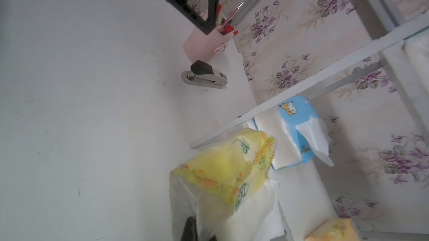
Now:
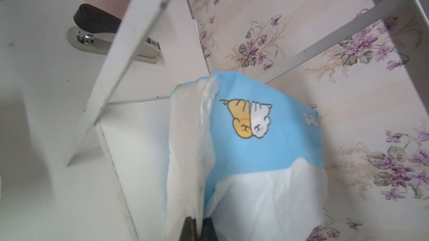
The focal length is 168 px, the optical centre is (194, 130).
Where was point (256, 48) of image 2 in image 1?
[291, 75]
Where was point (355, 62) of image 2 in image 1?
[366, 87]
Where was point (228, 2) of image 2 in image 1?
[268, 42]
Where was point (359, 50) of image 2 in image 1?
[368, 79]
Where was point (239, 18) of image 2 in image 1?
[276, 53]
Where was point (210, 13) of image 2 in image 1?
[252, 48]
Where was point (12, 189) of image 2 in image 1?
[175, 157]
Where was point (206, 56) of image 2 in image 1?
[249, 79]
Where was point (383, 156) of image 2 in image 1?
[390, 152]
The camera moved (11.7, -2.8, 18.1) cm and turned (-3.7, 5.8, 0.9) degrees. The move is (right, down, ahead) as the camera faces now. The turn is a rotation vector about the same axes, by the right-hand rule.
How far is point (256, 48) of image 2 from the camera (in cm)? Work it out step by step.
Match in image 1: (291, 75)
Lens distortion: small, but non-square pixels can throw off triangulation
Estimated depth ≈ 43.8 cm
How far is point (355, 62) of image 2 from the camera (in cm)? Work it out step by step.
Match in image 1: (366, 87)
Lens distortion: small
Without the rotation = (366, 87) rotated by (3.7, -5.8, -0.9) degrees = (336, 77)
Shift in x = 336 − 355 = -19 px
Pixels from centre = 336 − 194 = 142 px
Depth = (focal length × move right − pixels from centre × move ahead) ÷ shift = (168 × 11.7 − 142 × 18.1) ÷ (-19) = (1965.6 − 2570.2) ÷ (-19) = -604.6 ÷ (-19) = 31.8 cm
